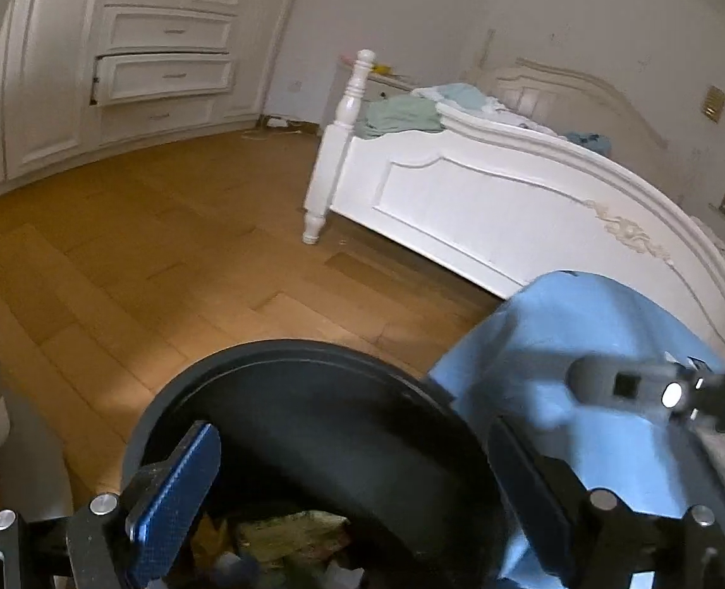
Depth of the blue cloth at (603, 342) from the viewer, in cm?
30.2cm.
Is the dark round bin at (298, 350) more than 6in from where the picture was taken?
Yep.
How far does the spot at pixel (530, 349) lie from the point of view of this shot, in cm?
24.4cm.
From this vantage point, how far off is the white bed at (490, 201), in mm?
1110mm.
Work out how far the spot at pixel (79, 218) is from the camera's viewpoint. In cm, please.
109.3cm.
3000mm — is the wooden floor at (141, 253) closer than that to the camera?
Yep.
